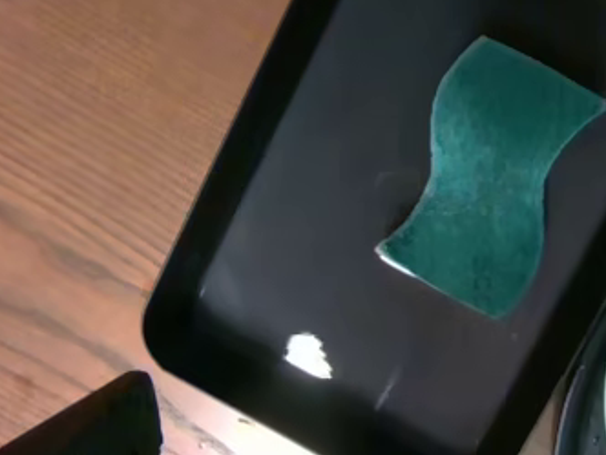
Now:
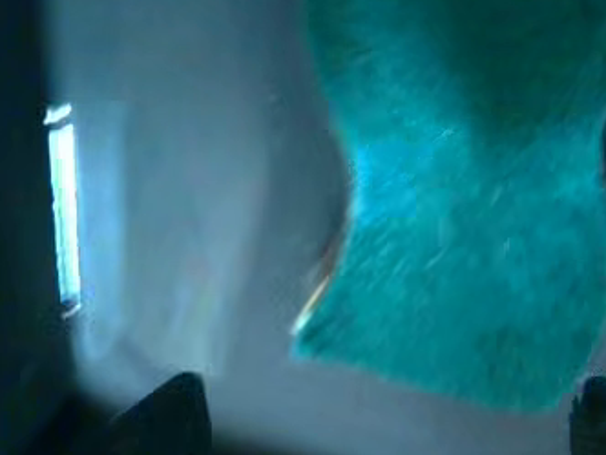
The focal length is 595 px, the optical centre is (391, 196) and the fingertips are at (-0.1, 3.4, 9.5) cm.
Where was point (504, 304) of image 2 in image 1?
[491, 242]
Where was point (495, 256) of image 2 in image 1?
[492, 215]
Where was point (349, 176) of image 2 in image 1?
[432, 172]
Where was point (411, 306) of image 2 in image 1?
[445, 234]
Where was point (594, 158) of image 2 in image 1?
[540, 188]
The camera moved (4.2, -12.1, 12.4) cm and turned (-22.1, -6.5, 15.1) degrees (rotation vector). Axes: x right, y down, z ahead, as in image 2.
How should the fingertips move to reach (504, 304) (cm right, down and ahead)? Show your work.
Match in image 1: (491, 242)
Lens distortion: small
Without the rotation = (491, 242) rotated by (22.1, 6.5, -15.1) degrees = (547, -34)
Parallax in y = -34 − 304 = -338 px
Pixels from centre = -34 − 196 = -230 px
Depth = (focal length × move down − pixels from centre × move ahead) ÷ parallax = (595 × (-12.1) − (-230) × 12.4) ÷ (-338) = (-7199.5 − (-2852)) ÷ (-338) = -4347.5 ÷ (-338) = 12.9 cm
Right of the camera = (x − centre x) × depth ÷ focal length = (504 − 391) × 12.9 ÷ 595 = 2.4 cm
Down from the camera = (y − centre y) × depth ÷ focal length = (304 − 196) × 12.9 ÷ 595 = 2.3 cm
Offset = (right, down, depth) − fingertips = (2.4, 2.3, 12.9) − (-0.1, 3.4, 9.5) = (2.5, -1.1, 3.4) cm
Between the fingers? no
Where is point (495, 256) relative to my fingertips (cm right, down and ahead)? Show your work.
Match in image 1: (492, 215)
Lens distortion: small
Without the rotation = (492, 215) rotated by (22.1, 6.5, -15.1) degrees = (543, -65)
Parallax in y = -65 − 256 = -321 px
Pixels from centre = -65 − 196 = -261 px
Depth = (focal length × move down − pixels from centre × move ahead) ÷ parallax = (595 × (-12.1) − (-261) × 12.4) ÷ (-321) = (-7199.5 − (-3236.4)) ÷ (-321) = -3963.1 ÷ (-321) = 12.3 cm
Right of the camera = (x − centre x) × depth ÷ focal length = (495 − 391) × 12.3 ÷ 595 = 2.1 cm
Down from the camera = (y − centre y) × depth ÷ focal length = (256 − 196) × 12.3 ÷ 595 = 1.2 cm
Offset = (right, down, depth) − fingertips = (2.1, 1.2, 12.3) − (-0.1, 3.4, 9.5) = (2.2, -2.2, 2.8) cm
Between the fingers? no
